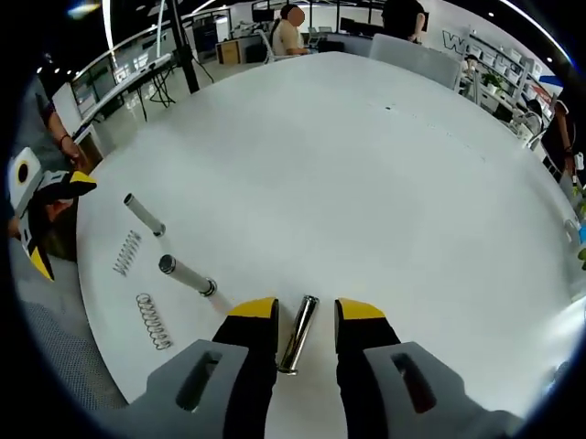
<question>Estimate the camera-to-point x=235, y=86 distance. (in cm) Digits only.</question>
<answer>40.5</answer>
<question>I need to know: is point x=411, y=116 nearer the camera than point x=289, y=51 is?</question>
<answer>yes</answer>
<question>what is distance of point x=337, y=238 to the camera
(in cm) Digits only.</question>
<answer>16.0</answer>
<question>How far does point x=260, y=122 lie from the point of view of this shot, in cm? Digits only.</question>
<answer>27.3</answer>
